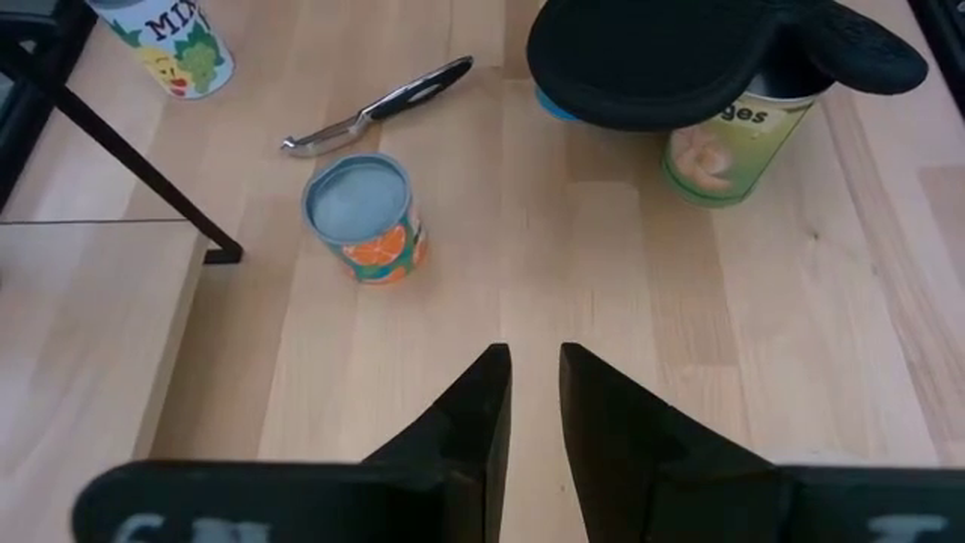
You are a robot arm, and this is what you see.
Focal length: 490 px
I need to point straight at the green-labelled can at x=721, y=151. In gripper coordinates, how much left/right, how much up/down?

Right by 127 mm, then up by 27 mm

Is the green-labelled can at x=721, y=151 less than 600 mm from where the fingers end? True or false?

True

